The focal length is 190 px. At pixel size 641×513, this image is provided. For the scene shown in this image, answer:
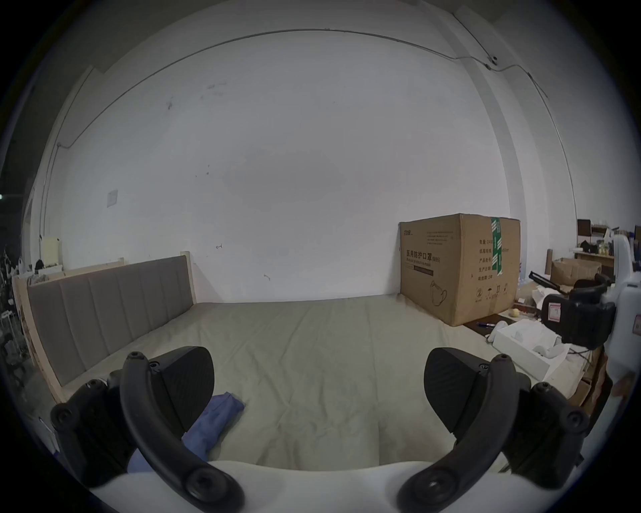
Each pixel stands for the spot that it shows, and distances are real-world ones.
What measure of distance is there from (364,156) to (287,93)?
2.695 feet

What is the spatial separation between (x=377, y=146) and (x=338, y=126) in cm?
31.8

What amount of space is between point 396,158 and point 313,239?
865 millimetres

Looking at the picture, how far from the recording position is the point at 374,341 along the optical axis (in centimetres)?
67.0

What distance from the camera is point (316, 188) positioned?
1.212 meters

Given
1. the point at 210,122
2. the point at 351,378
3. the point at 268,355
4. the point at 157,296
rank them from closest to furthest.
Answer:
the point at 351,378, the point at 268,355, the point at 157,296, the point at 210,122

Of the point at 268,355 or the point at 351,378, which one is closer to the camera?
the point at 351,378

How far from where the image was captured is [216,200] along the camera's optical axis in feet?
3.862

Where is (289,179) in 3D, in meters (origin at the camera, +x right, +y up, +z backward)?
(-0.209, 0.524, -1.196)

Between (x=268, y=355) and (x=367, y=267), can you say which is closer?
(x=268, y=355)

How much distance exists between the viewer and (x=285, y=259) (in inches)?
48.96

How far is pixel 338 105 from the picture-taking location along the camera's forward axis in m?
1.154

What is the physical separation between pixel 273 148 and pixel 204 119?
0.732 meters

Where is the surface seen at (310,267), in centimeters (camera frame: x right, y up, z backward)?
(-6.7, -6.7, -125.7)

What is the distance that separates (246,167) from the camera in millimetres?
1169

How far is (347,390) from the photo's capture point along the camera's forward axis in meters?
0.421

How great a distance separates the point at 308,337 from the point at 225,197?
1063mm

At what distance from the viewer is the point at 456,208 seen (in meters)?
1.259

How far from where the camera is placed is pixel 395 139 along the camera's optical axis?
119.4 cm

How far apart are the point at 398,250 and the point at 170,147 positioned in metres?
2.046

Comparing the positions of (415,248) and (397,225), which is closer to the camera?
(415,248)

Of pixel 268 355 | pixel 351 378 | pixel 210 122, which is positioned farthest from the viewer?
pixel 210 122

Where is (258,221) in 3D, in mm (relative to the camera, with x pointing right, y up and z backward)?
(-415, 238, -1211)
